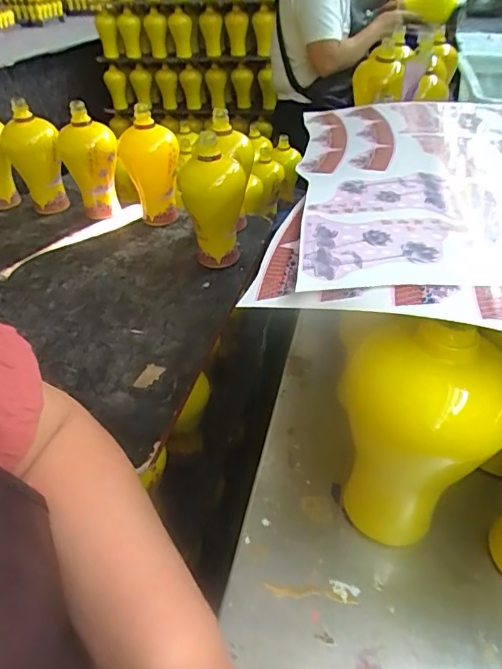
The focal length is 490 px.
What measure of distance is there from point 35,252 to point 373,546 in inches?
29.64

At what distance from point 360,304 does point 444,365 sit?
2.40 inches

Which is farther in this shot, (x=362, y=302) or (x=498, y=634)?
(x=498, y=634)

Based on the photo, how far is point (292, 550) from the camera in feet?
1.27

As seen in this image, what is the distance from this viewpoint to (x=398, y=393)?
0.30 metres

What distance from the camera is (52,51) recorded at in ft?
5.88

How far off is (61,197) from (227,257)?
0.38 m

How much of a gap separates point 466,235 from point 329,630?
28.4 centimetres

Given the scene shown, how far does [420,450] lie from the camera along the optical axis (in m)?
0.31

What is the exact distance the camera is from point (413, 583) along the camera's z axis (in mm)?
367

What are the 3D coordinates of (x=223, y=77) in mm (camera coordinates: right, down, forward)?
(-90, -831, 1596)

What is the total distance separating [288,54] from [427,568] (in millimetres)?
1102

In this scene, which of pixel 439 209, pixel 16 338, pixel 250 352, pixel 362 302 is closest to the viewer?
pixel 362 302

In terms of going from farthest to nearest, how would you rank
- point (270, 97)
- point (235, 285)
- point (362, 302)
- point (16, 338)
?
point (270, 97) > point (235, 285) > point (16, 338) > point (362, 302)

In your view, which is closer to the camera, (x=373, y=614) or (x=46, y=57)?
(x=373, y=614)

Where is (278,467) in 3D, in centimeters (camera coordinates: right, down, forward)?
(2.4, 12.0, 44.4)

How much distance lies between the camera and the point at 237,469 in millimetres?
977

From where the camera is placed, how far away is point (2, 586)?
226mm

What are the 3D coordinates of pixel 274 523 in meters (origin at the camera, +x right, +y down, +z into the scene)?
(0.019, 0.155, 0.404)

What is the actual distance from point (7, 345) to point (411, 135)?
0.42 m

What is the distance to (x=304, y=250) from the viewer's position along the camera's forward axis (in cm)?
34.2

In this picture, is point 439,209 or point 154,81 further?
point 154,81

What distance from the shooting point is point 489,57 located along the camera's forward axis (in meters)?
0.73
